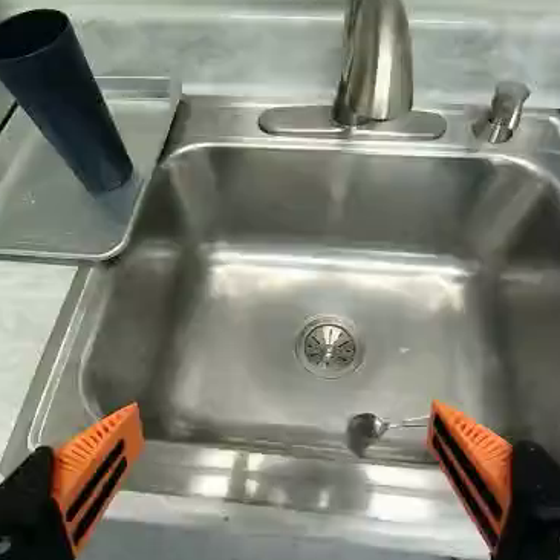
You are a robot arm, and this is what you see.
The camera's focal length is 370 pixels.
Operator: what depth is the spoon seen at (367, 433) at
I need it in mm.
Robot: It's roughly 540 mm from the lens.
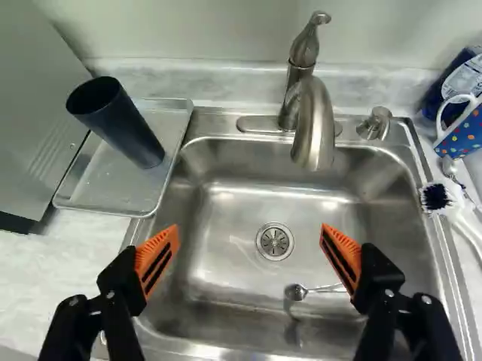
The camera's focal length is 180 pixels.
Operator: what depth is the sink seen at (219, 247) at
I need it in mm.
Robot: It's roughly 541 mm from the lens.
